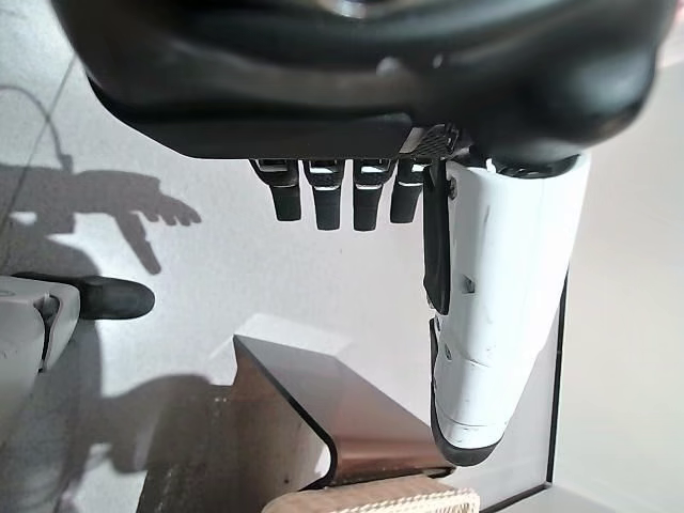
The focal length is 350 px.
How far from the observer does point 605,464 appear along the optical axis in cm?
152.1

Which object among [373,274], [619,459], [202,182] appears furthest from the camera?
[619,459]

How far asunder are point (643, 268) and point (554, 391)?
68.7 cm

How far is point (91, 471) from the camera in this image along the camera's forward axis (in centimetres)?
49.2

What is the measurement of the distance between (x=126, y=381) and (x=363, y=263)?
529 millimetres

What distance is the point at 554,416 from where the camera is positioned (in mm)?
1627

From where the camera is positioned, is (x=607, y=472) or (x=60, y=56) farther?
(x=607, y=472)

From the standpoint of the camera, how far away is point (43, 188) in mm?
474

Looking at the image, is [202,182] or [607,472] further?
[607,472]

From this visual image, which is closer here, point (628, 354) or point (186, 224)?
point (186, 224)

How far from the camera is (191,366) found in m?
0.589

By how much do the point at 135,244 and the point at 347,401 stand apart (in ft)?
1.355

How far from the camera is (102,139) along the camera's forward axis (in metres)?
0.518

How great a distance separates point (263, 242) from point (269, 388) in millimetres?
291

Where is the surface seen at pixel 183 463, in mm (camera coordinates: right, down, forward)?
(-277, 350, 573)

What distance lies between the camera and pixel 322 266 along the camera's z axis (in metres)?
0.777

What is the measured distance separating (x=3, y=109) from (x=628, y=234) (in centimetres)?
206.9

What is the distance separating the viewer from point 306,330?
744 mm

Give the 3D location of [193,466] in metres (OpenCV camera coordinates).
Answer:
(-0.264, 0.361, 0.583)

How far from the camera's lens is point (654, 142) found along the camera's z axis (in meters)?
1.541

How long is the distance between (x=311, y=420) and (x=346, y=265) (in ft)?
1.470

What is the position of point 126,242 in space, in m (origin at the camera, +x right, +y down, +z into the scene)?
(-0.346, -0.017, 0.534)

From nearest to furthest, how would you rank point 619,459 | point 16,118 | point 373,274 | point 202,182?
point 16,118 → point 202,182 → point 373,274 → point 619,459
